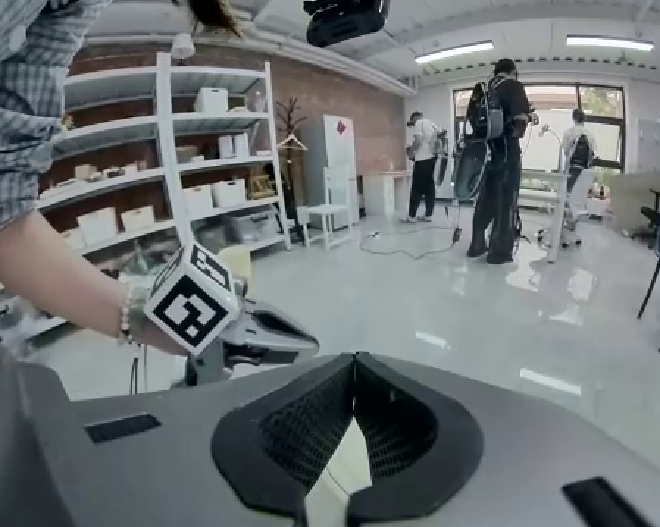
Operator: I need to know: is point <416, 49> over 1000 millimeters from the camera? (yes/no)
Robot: Yes
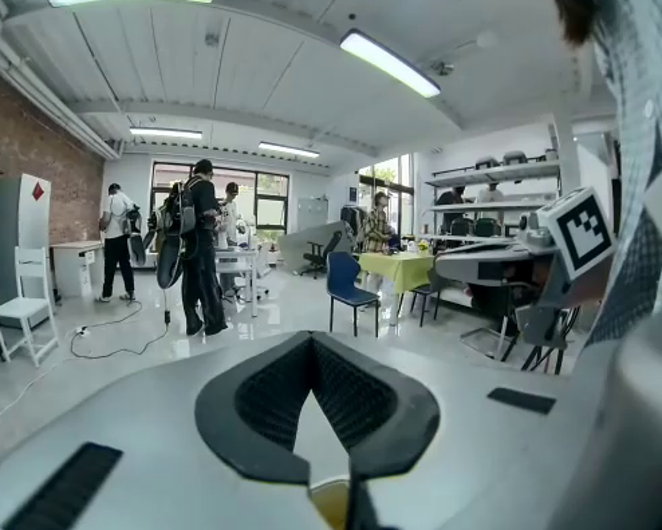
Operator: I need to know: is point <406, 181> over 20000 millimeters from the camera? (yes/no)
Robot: No
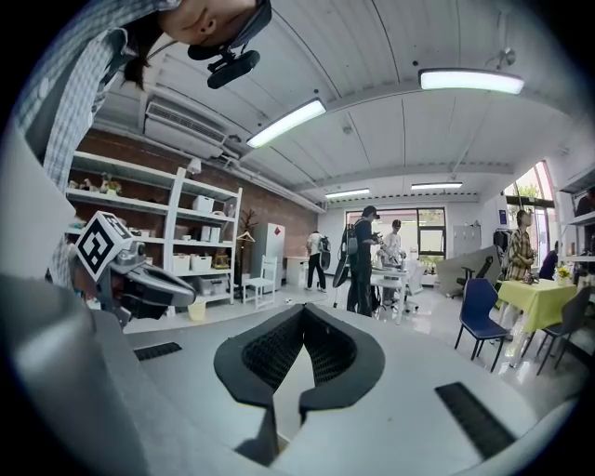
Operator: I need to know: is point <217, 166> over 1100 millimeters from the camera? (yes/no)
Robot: Yes
